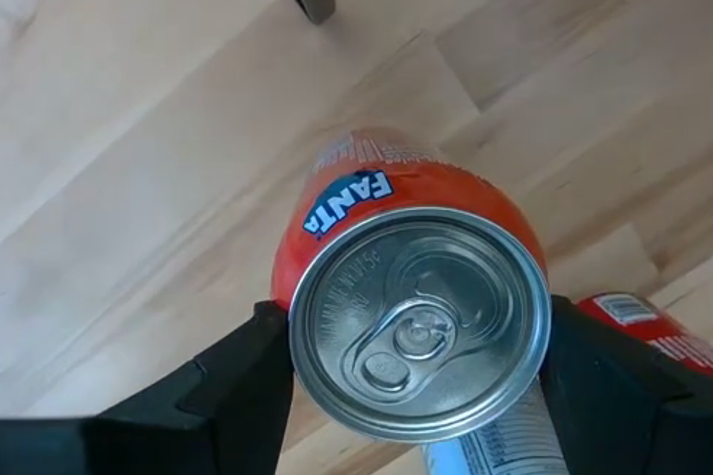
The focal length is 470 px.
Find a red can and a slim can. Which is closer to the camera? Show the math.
Red can: at (631, 316), depth ≈ 21.2 cm
Slim can: at (409, 272), depth ≈ 9.2 cm
Depths: 9.2 < 21.2
Closer to the camera: slim can
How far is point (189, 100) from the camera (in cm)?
20.4
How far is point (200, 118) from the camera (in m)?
0.207
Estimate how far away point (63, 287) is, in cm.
23.0
